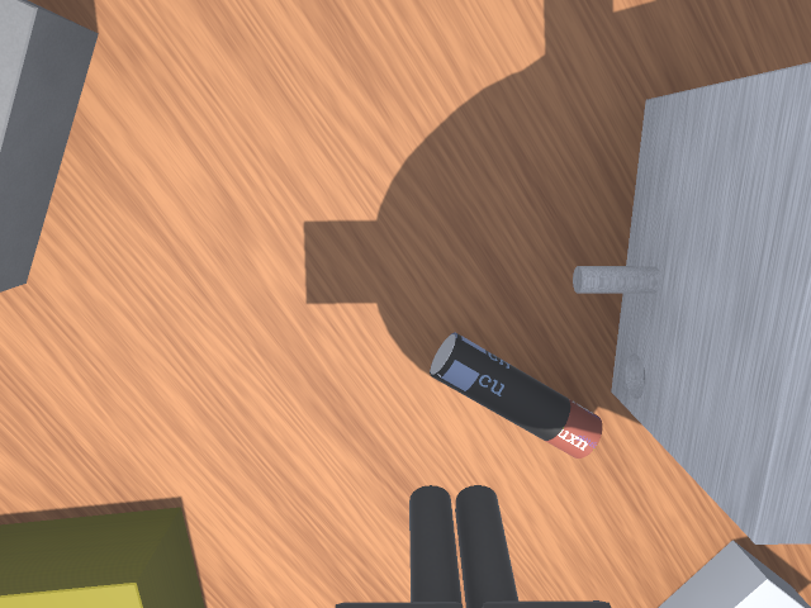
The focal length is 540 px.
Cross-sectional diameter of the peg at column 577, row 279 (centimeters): 1 cm
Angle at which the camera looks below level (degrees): 75°
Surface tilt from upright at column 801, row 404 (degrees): 90°
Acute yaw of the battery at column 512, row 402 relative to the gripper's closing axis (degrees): 32°
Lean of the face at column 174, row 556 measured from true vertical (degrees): 0°
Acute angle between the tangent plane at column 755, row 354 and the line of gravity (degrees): 0°
